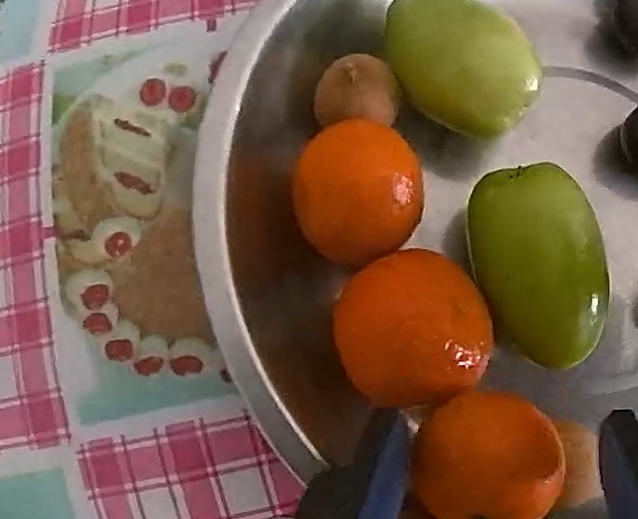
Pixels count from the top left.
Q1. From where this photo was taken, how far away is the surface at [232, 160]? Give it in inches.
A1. About 5.4in from the camera.

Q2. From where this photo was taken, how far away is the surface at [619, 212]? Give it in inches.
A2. About 6.6in from the camera.

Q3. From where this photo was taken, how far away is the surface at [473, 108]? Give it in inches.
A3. About 5.8in from the camera.

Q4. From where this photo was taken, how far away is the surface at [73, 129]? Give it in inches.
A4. About 6.7in from the camera.

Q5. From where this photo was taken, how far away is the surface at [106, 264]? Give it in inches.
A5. About 6.4in from the camera.

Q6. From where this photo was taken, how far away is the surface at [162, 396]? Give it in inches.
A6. About 6.0in from the camera.

